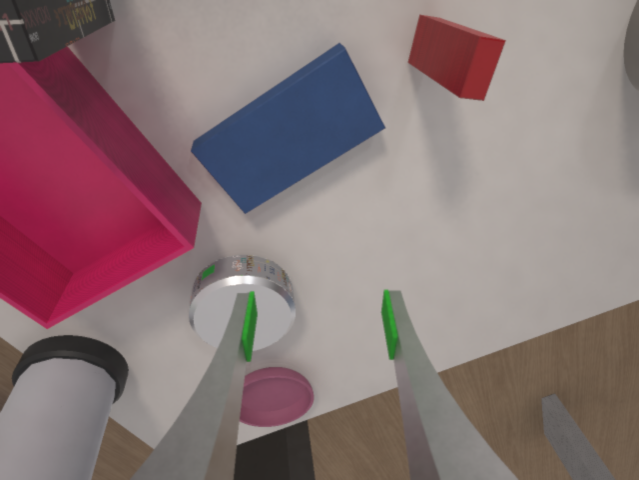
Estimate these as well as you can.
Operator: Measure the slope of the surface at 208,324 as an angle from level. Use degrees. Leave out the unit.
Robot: 0
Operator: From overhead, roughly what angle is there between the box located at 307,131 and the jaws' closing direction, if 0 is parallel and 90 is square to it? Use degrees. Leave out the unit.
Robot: 30
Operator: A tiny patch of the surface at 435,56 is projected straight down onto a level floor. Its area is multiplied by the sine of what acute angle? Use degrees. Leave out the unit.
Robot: 0
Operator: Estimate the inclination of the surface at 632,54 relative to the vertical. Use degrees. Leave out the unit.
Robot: 9
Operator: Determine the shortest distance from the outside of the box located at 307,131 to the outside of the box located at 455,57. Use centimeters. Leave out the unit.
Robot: 3
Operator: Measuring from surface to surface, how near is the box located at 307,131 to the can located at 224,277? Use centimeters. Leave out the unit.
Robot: 5
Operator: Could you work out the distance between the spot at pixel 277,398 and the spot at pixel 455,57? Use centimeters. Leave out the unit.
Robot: 37
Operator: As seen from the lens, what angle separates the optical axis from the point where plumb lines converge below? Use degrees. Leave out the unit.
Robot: 36
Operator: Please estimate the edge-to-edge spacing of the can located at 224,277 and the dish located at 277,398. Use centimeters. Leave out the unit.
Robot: 6
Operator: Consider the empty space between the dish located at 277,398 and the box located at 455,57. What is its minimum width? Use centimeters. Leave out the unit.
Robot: 30
